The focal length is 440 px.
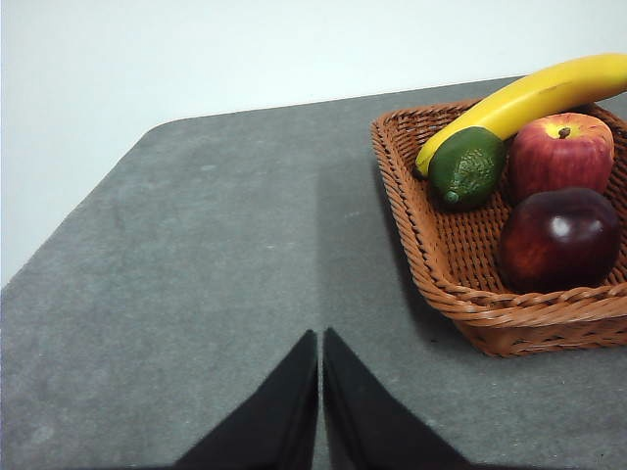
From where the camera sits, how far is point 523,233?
257 mm

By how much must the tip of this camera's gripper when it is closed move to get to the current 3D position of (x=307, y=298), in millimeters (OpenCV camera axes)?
(-11, 15, 193)

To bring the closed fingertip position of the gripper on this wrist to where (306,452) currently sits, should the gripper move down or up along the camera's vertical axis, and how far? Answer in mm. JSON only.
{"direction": "down", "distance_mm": 19}

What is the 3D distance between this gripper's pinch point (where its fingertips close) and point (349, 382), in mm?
32

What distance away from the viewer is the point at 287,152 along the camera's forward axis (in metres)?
0.55

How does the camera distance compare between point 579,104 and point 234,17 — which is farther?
point 234,17

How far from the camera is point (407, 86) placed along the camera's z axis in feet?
2.32

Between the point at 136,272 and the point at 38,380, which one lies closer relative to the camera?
the point at 38,380

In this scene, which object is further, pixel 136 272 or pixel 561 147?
pixel 136 272

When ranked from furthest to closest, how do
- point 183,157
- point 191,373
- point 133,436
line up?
1. point 183,157
2. point 191,373
3. point 133,436

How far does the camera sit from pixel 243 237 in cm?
39.6

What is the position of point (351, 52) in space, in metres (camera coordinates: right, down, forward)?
(0.046, -0.277, 0.674)

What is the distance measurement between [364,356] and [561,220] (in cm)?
13.5

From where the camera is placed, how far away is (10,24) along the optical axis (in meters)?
0.64

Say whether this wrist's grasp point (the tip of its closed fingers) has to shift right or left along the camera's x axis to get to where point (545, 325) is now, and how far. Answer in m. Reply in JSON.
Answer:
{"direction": "right", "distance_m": 0.100}

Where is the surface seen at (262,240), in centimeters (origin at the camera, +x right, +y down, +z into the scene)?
(-5.1, 0.4, 38.8)

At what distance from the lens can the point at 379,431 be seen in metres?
0.07

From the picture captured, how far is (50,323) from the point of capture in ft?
1.08

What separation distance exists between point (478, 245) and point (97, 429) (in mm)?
271

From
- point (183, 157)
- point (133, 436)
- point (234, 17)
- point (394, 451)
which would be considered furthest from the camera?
point (234, 17)

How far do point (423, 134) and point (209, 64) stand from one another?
391mm

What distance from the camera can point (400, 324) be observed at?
28.4 centimetres

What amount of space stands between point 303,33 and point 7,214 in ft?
1.98

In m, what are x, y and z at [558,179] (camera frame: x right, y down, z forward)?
(0.163, -0.038, 0.307)

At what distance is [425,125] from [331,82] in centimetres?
30.0

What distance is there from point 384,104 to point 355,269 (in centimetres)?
40.5

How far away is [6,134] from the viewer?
2.348 ft
